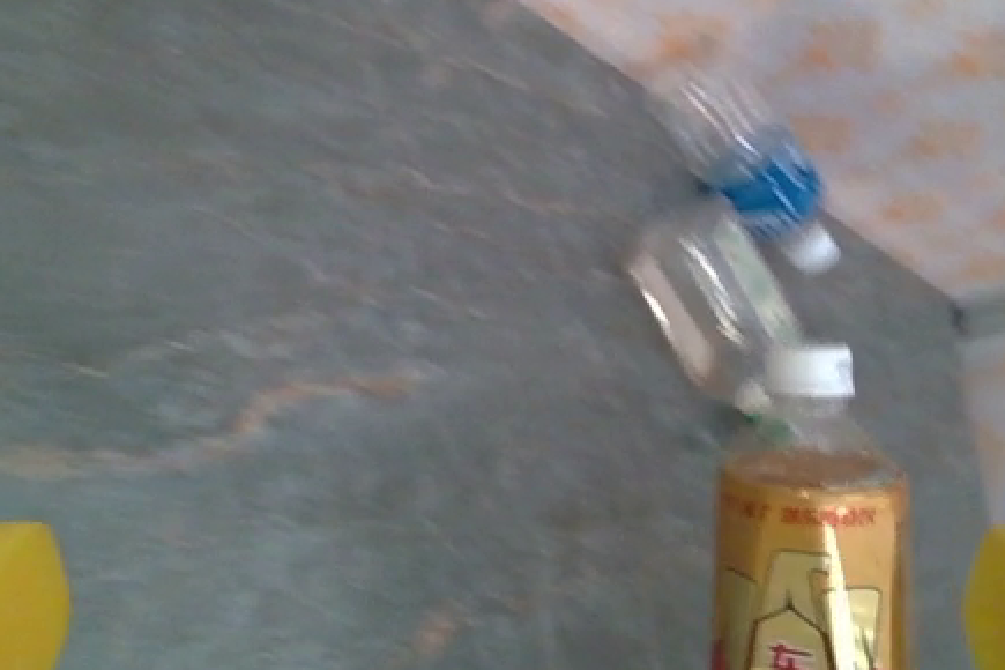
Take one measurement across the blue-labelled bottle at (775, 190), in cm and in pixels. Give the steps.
Real size ≈ 15.7 cm
Edge pixels: (678, 77), (835, 260)
Size in the image = √((835 - 678)² + (260 - 77)²) = 241 px
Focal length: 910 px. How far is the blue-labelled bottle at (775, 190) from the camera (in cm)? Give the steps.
Depth = focal length · real size / size in the image = 910 · 15.7 / 241 = 59.3 cm
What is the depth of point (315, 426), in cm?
35.1
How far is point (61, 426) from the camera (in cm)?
29.0
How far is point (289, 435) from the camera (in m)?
0.343
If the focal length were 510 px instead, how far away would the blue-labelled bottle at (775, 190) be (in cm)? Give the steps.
Depth = focal length · real size / size in the image = 510 · 15.7 / 241 = 33.2 cm
